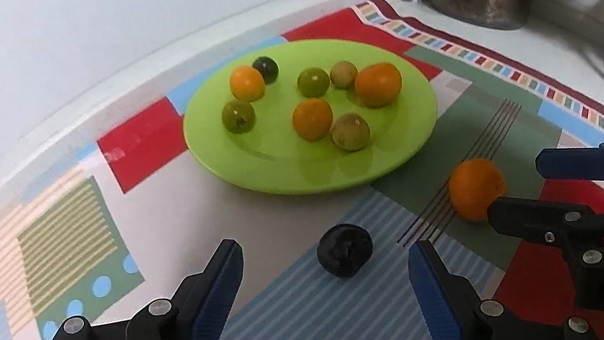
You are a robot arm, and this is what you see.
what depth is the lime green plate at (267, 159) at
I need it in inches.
9.1 in

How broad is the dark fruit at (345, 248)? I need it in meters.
0.027 m

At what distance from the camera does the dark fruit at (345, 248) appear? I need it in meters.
0.163 m

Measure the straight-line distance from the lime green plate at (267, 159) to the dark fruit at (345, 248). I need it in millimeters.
98 mm

